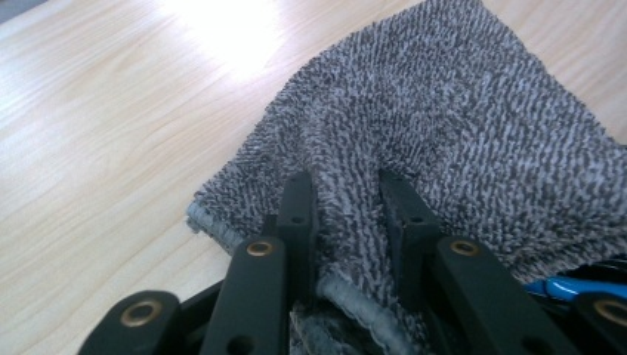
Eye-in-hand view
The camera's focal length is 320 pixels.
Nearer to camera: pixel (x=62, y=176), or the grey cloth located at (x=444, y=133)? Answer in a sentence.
The grey cloth located at (x=444, y=133) sits closer.
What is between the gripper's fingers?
A fold of the grey cloth is between the gripper's fingers.
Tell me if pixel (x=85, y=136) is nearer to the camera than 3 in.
No
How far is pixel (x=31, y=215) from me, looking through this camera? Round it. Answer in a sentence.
The depth is 6 in.
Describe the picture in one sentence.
A black robot gripper is closed around a speckled grey cloth on a light wood-grain table, with something blue partly visible at the right.
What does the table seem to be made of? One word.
Wood
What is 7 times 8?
It's 56.
